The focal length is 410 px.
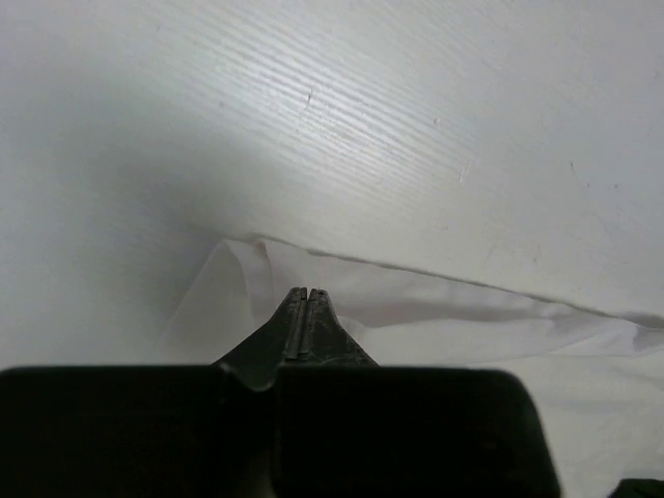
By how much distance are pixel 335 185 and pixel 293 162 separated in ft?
0.085

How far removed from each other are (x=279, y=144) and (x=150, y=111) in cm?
6.3

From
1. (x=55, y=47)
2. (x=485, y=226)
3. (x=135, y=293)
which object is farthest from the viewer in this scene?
(x=485, y=226)

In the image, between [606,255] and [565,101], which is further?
[606,255]

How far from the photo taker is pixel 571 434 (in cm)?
30.5

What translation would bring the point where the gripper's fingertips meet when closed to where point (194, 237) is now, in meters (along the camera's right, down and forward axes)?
(-0.062, -0.025, 0.064)

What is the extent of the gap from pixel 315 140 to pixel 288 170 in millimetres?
21

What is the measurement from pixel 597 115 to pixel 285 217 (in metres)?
0.192

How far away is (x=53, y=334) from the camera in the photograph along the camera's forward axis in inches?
8.38

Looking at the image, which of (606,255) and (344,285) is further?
(606,255)

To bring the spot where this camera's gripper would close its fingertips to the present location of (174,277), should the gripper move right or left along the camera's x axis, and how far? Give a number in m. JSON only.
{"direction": "left", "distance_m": 0.074}

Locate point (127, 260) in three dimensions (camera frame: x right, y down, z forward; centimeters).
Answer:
(-10.2, 0.4, 21.0)

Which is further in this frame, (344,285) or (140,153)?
(344,285)

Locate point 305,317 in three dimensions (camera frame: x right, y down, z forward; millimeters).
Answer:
(-5, 18, 112)

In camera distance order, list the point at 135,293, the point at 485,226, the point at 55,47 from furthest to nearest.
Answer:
the point at 485,226, the point at 135,293, the point at 55,47

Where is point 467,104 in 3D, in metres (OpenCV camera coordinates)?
(0.078, -0.081, 0.221)

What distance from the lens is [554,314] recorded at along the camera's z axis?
10.65 inches

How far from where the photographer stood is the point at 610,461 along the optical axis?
1.055ft

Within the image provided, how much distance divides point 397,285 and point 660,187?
184 millimetres

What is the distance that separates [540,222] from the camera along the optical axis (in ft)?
0.818

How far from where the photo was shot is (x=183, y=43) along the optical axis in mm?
188

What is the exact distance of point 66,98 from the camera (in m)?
0.185

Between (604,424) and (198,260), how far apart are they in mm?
323

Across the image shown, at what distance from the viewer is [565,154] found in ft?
0.788

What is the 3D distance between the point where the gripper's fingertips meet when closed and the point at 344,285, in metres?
0.086

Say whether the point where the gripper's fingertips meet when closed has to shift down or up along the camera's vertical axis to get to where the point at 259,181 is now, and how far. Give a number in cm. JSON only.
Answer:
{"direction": "up", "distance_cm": 5.4}

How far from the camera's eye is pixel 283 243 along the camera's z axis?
22.2 centimetres
